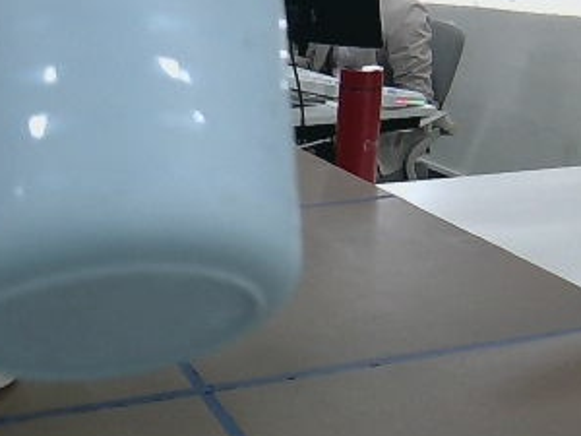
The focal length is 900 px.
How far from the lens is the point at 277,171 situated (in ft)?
0.619

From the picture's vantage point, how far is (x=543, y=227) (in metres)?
1.394

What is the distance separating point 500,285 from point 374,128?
55.0cm

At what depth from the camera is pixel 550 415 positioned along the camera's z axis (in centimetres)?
64.1

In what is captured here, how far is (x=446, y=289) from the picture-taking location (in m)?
0.856

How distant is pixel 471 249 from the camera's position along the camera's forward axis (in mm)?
975

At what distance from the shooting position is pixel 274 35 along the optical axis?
19.8cm

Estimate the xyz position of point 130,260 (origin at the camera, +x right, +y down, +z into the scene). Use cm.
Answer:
(-3.0, 0.8, 16.7)

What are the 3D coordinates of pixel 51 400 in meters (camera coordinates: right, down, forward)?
(-0.169, 0.130, 0.617)

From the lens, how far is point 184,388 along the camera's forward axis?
2.118ft

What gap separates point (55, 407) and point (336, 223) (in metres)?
0.501

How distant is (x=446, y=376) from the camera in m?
0.687

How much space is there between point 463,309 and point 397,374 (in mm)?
153

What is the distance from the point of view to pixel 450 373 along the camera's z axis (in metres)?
0.694

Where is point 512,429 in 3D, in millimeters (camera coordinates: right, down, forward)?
(146, 141, 620)

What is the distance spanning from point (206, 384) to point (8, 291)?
49.9 centimetres
